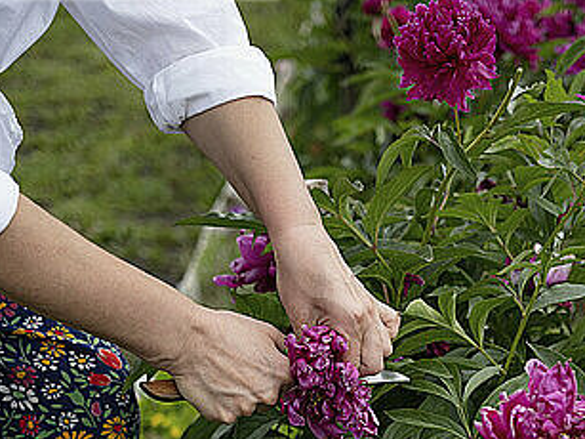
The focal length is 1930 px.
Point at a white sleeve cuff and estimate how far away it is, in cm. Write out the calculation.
Location: (208, 83)
Edge pixels: (147, 104), (269, 62)
Apparent size = sqrt((269 - 147)^2 + (104 - 62)^2) = 129 px
Real size ≈ 9.7 cm
Depth = focal length * real size / apparent size = 1930 * 9.7 / 129 = 145.1 cm
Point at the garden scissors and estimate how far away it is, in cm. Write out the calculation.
Location: (176, 396)
Edge pixels: (140, 388), (408, 378)
Apparent size = sqrt((408 - 140)^2 + (388 - 378)^2) = 268 px
Real size ≈ 18.9 cm
Depth = focal length * real size / apparent size = 1930 * 18.9 / 268 = 136.1 cm
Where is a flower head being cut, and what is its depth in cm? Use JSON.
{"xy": [326, 388], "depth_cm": 126.6}
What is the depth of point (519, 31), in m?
1.800
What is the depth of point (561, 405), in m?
1.096
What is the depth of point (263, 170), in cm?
141.3
